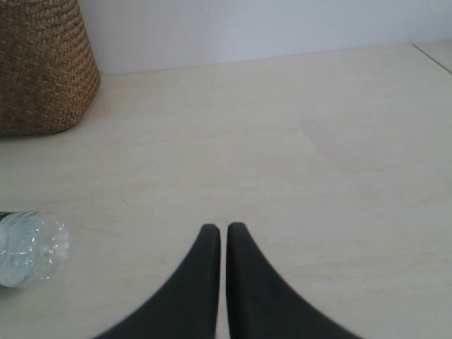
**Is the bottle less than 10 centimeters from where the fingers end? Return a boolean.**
False

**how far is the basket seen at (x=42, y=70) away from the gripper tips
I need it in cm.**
43.0

